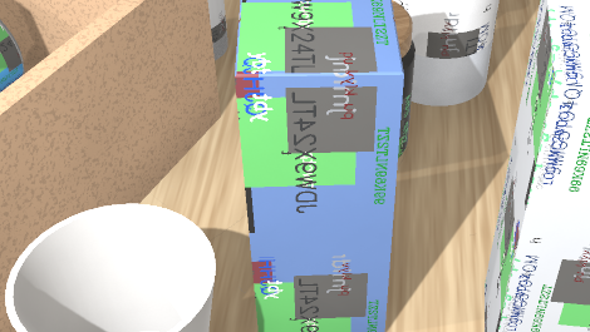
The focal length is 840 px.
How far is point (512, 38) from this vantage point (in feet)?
2.070

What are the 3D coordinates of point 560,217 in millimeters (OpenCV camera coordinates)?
(103, 20, 318)

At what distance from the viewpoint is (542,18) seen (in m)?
0.320

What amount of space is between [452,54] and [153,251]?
243 millimetres

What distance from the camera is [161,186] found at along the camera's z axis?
0.522m

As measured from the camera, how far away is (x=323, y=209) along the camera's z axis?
0.371 metres

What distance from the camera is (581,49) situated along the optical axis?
11.31 inches

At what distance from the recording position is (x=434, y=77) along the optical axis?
0.556 m

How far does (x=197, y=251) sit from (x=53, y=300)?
69mm

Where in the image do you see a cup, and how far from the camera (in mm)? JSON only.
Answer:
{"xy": [118, 307], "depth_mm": 428}

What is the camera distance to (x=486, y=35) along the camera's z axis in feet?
1.793

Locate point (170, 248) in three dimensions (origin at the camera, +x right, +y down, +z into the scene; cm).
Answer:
(-5.8, 3.9, 40.4)

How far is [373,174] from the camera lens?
14.06 inches
